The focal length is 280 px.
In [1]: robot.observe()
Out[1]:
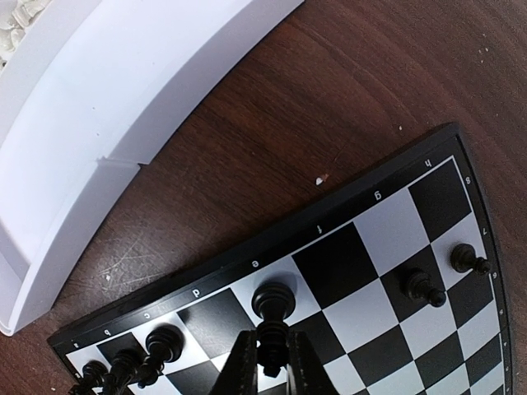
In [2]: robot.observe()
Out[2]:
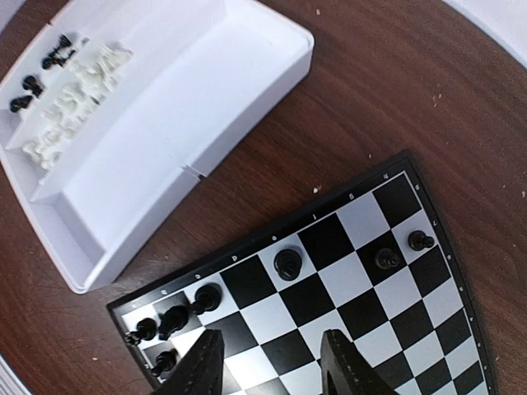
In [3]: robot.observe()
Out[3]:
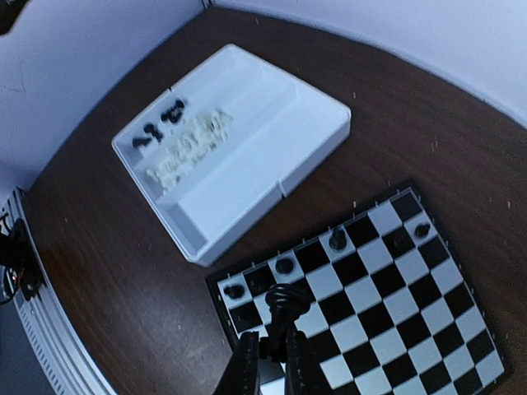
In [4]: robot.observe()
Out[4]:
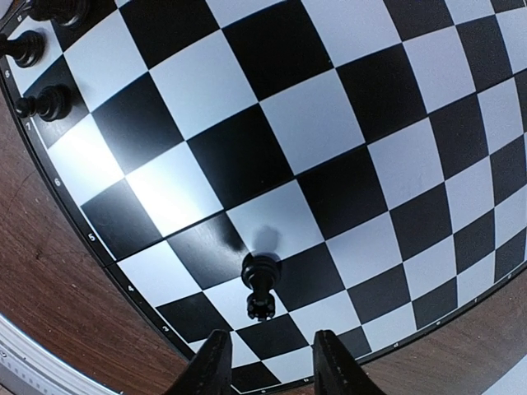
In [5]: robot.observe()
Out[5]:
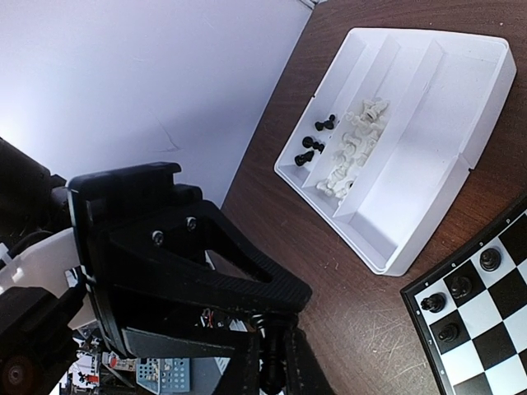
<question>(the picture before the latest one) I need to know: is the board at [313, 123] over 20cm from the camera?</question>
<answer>no</answer>
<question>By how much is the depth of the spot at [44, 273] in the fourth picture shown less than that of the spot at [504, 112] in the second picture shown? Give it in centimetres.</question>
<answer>7.0</answer>
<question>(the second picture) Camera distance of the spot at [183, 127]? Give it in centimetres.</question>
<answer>22.3</answer>
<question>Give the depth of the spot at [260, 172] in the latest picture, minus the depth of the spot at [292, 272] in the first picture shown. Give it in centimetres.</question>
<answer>45.3</answer>
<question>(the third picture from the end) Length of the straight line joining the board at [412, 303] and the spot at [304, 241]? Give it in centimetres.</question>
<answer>14.0</answer>
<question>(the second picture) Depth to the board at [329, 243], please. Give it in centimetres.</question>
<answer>19.4</answer>
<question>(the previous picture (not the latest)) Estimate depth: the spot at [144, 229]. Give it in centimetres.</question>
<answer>11.6</answer>
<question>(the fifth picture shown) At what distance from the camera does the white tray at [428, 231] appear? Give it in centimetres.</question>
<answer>24.0</answer>
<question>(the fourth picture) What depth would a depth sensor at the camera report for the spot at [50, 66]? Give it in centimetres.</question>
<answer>8.8</answer>
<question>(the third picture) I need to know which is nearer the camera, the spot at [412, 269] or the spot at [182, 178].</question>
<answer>spot at [412, 269]</answer>
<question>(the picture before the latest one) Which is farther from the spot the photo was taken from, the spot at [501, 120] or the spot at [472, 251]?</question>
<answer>spot at [472, 251]</answer>
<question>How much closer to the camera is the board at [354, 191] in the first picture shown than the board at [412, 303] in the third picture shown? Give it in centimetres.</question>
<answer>13.5</answer>
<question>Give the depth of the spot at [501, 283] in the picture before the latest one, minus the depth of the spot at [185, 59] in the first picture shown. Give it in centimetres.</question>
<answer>4.7</answer>
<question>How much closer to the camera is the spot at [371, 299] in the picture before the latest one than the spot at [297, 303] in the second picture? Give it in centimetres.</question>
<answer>5.7</answer>
